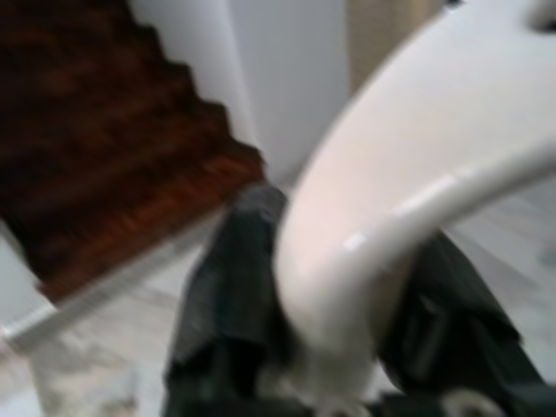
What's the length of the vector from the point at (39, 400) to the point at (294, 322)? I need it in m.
About 1.158 m
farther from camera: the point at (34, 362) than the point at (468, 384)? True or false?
True
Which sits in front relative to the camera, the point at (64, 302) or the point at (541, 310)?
The point at (541, 310)
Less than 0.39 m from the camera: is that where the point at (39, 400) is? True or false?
False
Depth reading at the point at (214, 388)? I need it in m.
About 0.062 m
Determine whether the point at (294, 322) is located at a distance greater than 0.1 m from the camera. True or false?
False
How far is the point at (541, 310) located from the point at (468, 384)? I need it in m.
About 0.981 m
